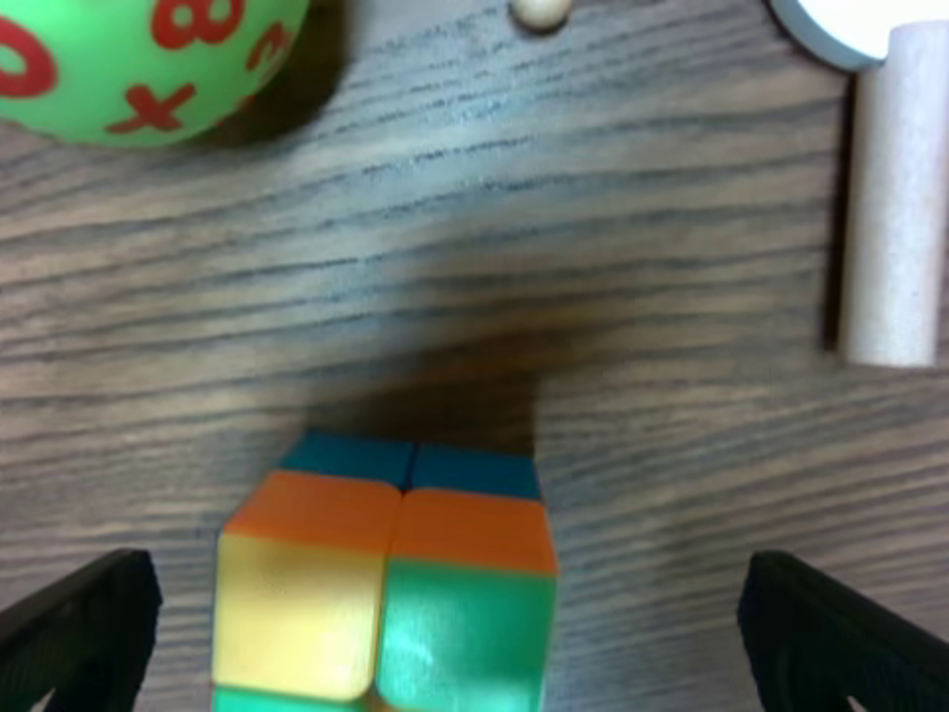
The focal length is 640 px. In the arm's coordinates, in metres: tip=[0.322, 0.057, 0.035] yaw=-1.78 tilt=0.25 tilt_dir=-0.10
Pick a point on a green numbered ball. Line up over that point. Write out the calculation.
Green numbered ball: pixel (113, 72)
Going straight down, the gripper lands at: (437, 589)
Offset right in the image: about -0.042 m
Offset up in the image: about 0.071 m
Image right, in the arm's axes = (cos(yaw), sin(yaw)) = (cos(-1.78), sin(-1.78)) = (-0.208, -0.978)
Image up, in the arm's axes = (-sin(yaw), cos(yaw)) = (0.978, -0.208)
Move = offset right * image right + offset up * image up = -0.042 * (-0.208, -0.978) + 0.071 * (0.978, -0.208) = (0.078, 0.026) m
New position = tip + move = (0.322, 0.057) + (0.078, 0.026) = (0.400, 0.083) m
Distance to move = sqrt(0.078^2 + 0.026^2) = 0.082 m
Lined up to begin with (within 0.02 m)? 0.082 >= 0.02, so no
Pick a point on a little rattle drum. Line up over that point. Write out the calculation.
Little rattle drum: pixel (900, 40)
Going straight down, the gripper lands at: (437, 589)
Offset right in the image: about 0.078 m
Offset up in the image: about 0.085 m
Image right, in the arm's axes = (cos(yaw), sin(yaw)) = (cos(-1.78), sin(-1.78)) = (-0.208, -0.978)
Image up, in the arm's axes = (-sin(yaw), cos(yaw)) = (0.978, -0.208)
Move = offset right * image right + offset up * image up = 0.078 * (-0.208, -0.978) + 0.085 * (0.978, -0.208) = (0.067, -0.094) m
New position = tip + move = (0.322, 0.057) + (0.067, -0.094) = (0.389, -0.037) m
Distance to move = sqrt(0.067^2 + (-0.094)^2) = 0.115 m
Lined up to begin with (within 0.02 m)? 0.115 >= 0.02, so no
